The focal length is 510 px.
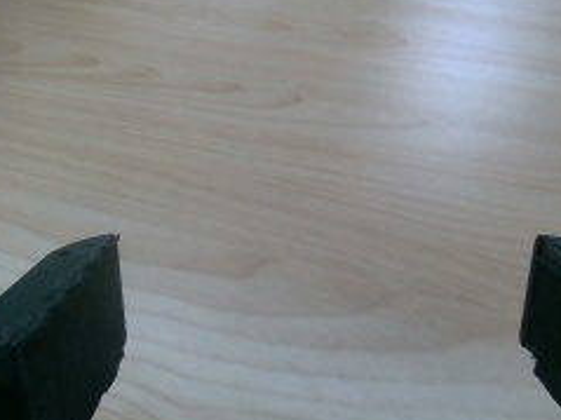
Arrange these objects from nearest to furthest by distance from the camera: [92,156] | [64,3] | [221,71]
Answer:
[92,156]
[221,71]
[64,3]

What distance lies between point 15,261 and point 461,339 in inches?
7.12

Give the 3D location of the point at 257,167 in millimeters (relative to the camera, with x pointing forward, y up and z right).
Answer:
(239, 19, -11)

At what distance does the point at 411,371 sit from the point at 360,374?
0.019m

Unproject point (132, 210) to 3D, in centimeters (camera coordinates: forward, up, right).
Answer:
(22.6, 0.0, -6.5)

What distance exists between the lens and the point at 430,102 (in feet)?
0.863

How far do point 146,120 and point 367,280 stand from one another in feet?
0.449

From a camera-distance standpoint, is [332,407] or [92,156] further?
[92,156]

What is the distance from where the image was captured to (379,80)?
274 millimetres

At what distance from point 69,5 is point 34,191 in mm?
149

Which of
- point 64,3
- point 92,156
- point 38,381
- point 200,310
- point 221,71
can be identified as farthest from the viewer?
point 64,3

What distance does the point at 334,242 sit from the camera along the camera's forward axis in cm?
21.4

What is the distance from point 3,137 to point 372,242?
0.187 meters

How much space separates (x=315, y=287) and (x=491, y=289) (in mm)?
69

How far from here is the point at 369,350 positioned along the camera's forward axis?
0.186 m

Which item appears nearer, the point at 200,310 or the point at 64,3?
the point at 200,310

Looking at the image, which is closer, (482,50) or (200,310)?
(200,310)

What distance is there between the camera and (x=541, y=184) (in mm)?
230

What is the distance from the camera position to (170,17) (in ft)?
1.022

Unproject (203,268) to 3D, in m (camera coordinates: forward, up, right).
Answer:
(0.208, -0.024, -0.032)

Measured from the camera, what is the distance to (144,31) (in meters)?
0.304

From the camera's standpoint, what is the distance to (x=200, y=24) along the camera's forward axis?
30.7 centimetres

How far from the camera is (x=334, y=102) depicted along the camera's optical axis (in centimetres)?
26.5
